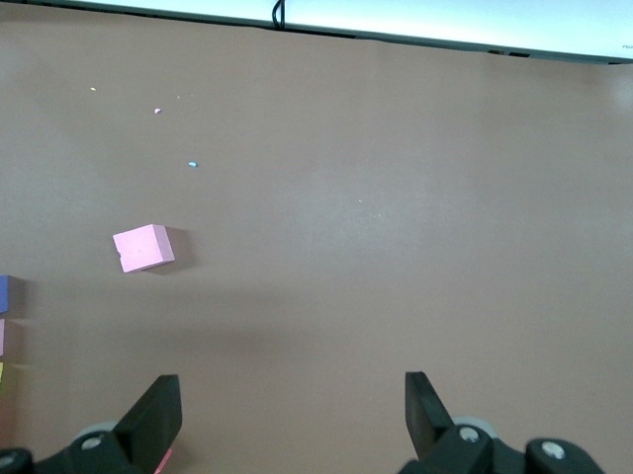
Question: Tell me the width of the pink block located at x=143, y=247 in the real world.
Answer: 0.073 meters

